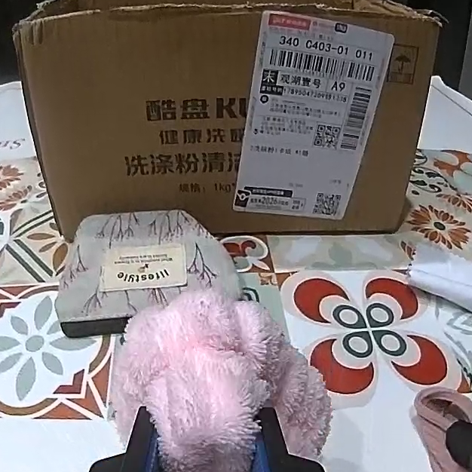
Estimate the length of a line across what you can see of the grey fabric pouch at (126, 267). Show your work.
Real size: about 9.4 cm
Opposite edges: (58, 287), (218, 241)
Size in the image = sqrt((218 - 58)^2 + (287 - 241)^2) = 166 px
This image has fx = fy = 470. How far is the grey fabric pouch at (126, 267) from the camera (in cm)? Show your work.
Distance = focal length * real size / size in the image = 470 * 9.4 / 166 = 26.6 cm
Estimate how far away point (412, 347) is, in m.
0.233
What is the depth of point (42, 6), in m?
0.245
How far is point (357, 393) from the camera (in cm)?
21.3
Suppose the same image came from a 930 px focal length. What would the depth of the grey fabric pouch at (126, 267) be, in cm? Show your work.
Distance = focal length * real size / size in the image = 930 * 9.4 / 166 = 52.7 cm
